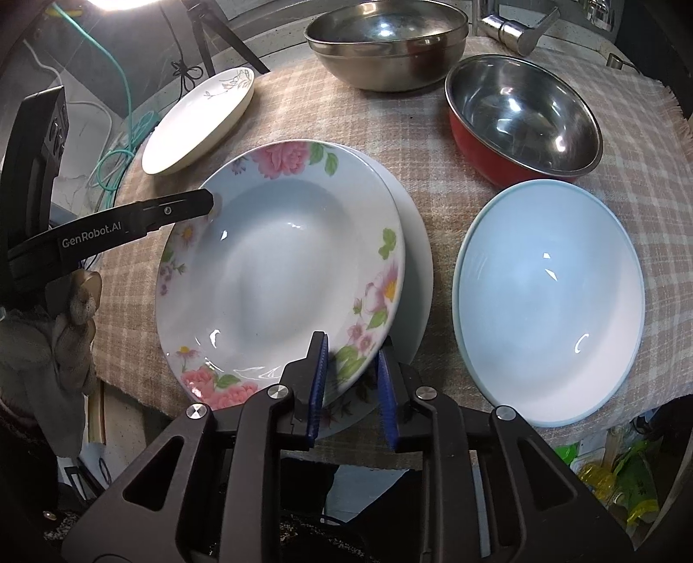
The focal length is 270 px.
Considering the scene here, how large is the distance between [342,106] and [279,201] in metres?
0.118

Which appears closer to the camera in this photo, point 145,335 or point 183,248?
point 183,248

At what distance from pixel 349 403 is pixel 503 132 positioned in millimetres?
204

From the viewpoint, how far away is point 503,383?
0.298 feet

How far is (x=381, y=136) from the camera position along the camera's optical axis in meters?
0.192

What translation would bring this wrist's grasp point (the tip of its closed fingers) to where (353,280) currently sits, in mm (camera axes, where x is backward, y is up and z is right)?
(-16, 33, 2)

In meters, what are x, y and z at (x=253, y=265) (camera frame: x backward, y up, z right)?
(-0.179, 0.006, -0.066)

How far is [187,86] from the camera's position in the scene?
38.4 centimetres

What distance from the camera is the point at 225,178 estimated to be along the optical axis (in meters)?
0.177

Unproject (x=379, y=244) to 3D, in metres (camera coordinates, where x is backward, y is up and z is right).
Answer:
(-0.132, 0.015, 0.016)

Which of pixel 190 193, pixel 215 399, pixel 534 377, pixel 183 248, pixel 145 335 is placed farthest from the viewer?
pixel 145 335

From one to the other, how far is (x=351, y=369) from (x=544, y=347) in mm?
99

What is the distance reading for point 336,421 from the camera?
12.3cm

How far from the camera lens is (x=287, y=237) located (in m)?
0.177

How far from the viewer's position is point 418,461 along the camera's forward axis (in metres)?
0.131

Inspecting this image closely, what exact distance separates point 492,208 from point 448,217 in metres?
0.067

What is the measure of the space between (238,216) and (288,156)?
5.9 centimetres

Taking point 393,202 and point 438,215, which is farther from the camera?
point 438,215

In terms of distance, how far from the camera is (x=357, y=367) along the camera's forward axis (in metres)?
0.111

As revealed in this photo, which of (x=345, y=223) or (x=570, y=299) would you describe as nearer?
(x=570, y=299)

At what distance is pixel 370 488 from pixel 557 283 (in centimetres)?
85.7

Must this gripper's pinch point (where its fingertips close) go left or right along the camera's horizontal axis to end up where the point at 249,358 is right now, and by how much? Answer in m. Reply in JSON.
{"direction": "left", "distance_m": 0.065}

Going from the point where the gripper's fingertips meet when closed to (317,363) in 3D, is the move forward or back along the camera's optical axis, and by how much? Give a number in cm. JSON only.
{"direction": "back", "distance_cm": 3.1}

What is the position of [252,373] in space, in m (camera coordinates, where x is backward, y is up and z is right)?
(-0.151, -0.063, -0.059)

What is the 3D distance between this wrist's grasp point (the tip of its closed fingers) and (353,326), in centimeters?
1.1

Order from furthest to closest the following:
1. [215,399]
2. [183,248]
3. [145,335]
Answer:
[145,335] → [183,248] → [215,399]

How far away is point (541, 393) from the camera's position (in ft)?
0.290
